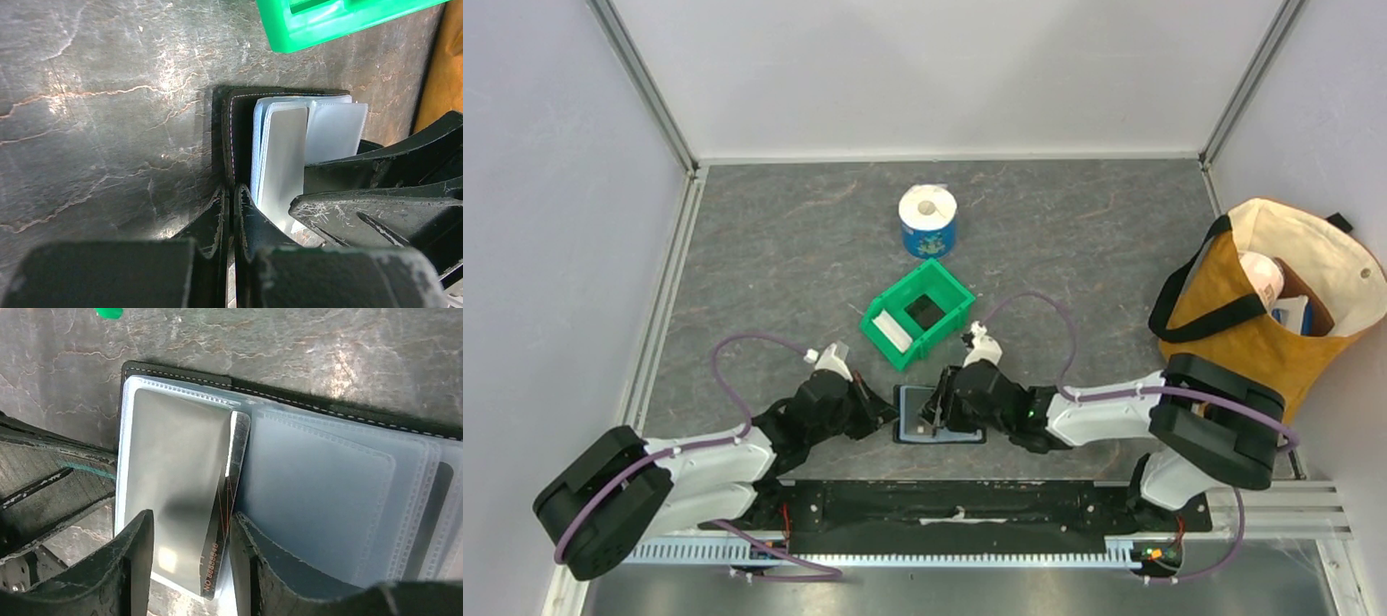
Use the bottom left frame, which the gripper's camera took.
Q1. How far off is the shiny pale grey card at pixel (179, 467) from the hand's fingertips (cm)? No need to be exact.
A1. 2 cm

